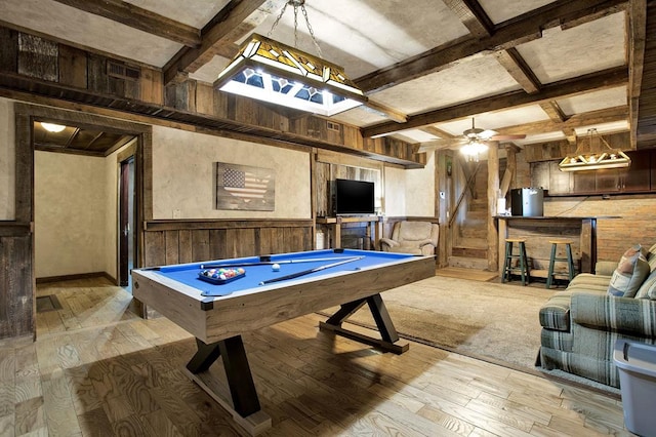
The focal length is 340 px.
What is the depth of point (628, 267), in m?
2.383
